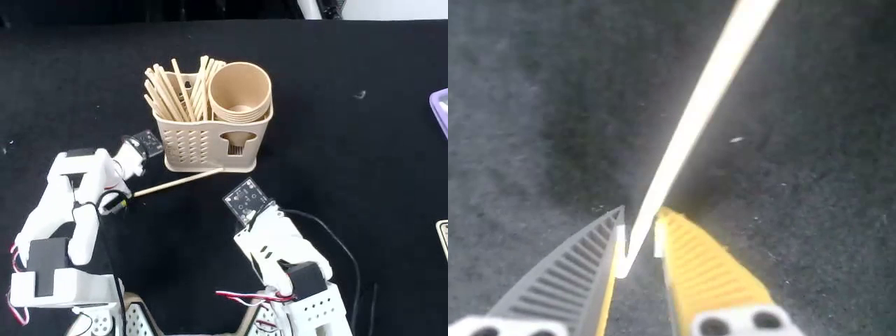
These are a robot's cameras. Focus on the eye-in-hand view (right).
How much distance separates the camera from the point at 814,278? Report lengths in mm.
Roughly 139mm.
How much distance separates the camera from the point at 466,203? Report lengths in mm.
Roughly 131mm.
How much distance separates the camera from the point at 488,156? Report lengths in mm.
Roughly 123mm.
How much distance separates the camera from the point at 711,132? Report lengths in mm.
Roughly 117mm.
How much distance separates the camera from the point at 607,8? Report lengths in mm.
Roughly 101mm.
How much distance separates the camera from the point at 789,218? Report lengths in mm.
Roughly 129mm.
